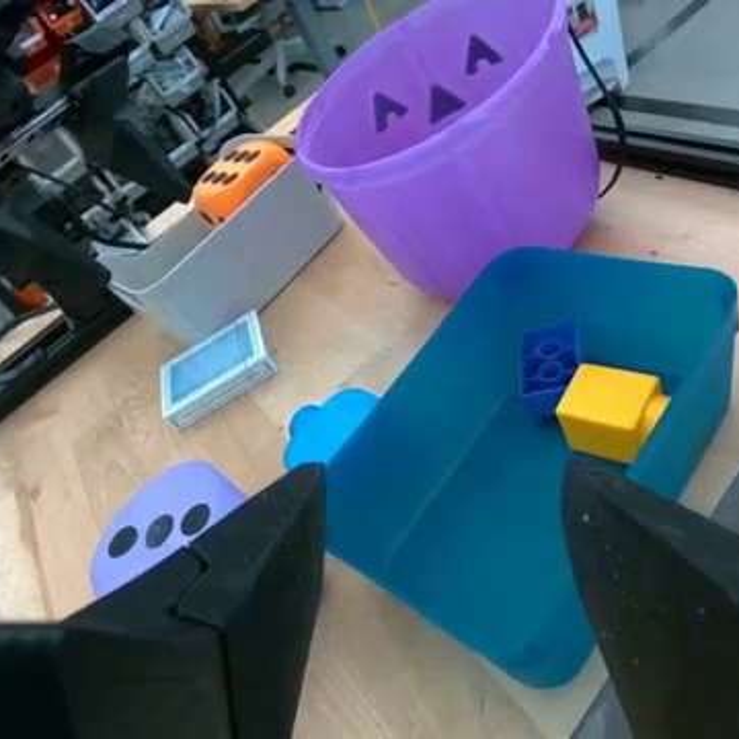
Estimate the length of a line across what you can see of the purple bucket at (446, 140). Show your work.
True span ≈ 14.7 cm
Opposite edges: (335, 197), (579, 90)
Span in pixels = √((579 − 335)² + (197 − 90)²) = 266 px
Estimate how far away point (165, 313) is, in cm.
51.2
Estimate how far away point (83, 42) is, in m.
0.350
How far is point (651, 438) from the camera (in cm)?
24.2
